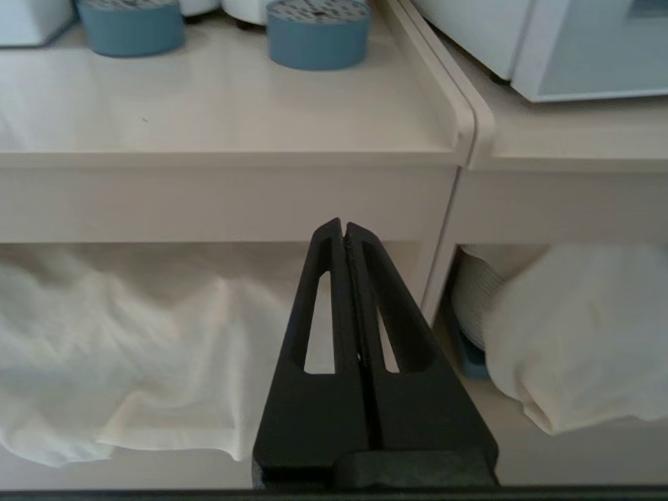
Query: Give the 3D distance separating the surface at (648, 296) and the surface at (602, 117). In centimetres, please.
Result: Roughly 35.0 centimetres
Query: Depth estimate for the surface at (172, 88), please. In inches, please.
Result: Roughly 18.2 inches
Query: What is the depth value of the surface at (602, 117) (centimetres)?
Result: Roughly 45.1 centimetres
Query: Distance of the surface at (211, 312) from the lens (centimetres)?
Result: Roughly 64.8 centimetres
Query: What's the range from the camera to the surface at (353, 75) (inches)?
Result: Roughly 19.8 inches
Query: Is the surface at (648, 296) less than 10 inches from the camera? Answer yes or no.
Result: No
